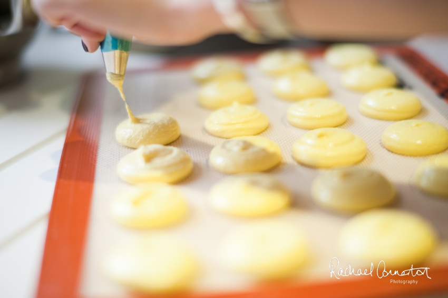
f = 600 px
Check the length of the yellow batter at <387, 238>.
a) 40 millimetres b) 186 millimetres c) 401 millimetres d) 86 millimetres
a) 40 millimetres
